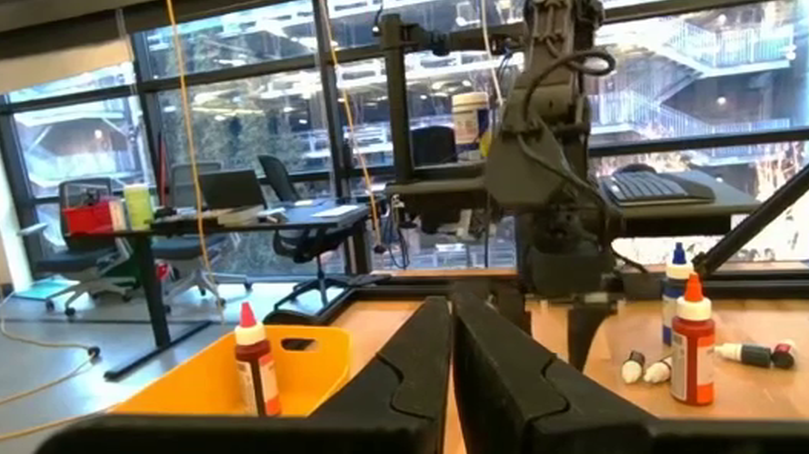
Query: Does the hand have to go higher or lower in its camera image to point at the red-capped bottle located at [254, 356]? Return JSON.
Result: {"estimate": "down"}
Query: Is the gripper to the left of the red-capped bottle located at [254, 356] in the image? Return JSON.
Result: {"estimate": false}
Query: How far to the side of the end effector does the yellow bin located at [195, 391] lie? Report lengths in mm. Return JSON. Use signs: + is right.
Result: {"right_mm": -208}
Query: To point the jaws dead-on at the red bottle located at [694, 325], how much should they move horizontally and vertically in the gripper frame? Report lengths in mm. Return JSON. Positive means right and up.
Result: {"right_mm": 242, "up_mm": -174}
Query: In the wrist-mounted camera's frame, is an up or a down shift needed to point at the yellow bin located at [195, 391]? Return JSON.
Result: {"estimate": "down"}
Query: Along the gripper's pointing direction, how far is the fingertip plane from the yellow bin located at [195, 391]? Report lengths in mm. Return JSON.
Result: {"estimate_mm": 284}
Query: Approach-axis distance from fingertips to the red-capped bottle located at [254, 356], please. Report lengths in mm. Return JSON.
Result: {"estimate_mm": 312}
